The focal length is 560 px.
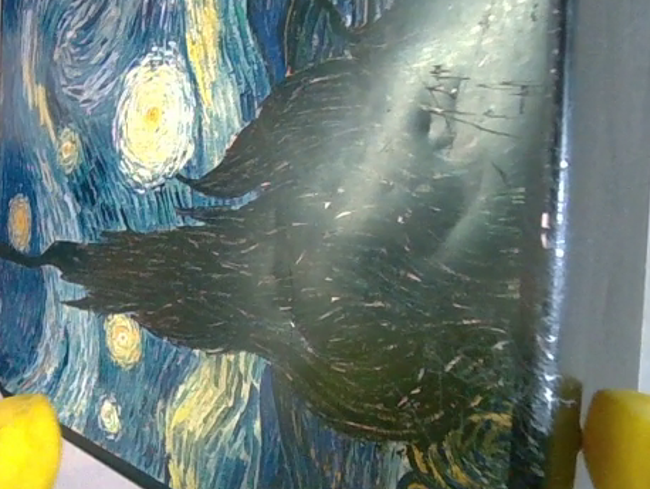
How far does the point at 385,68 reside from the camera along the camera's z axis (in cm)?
8.7

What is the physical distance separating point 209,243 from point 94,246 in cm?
4.6

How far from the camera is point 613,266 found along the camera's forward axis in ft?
0.32

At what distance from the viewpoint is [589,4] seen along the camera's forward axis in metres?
0.07

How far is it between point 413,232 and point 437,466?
3.5 cm

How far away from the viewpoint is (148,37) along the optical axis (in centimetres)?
12.4

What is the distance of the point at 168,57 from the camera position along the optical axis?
121 mm

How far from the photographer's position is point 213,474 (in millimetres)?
120

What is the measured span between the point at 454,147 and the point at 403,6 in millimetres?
24

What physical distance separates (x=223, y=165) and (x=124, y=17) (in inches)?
1.99

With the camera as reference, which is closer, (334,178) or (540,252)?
(540,252)

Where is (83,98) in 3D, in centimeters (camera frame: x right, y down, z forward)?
(-6.4, -3.8, 14.3)

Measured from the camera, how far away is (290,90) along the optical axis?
0.10 meters

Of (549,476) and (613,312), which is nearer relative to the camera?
(549,476)

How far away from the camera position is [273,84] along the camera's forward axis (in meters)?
0.10

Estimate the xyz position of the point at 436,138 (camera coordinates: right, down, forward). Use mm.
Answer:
(16, -16, 82)

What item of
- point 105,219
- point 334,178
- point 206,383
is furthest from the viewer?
point 105,219

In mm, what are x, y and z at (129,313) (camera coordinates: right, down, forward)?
(-48, 17, 136)

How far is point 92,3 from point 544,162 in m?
0.12

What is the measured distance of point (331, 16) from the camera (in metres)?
0.09

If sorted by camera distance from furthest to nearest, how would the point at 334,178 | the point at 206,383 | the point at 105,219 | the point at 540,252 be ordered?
the point at 105,219 > the point at 206,383 > the point at 334,178 > the point at 540,252

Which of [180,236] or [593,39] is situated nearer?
[593,39]

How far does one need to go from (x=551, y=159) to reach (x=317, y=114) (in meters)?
0.04
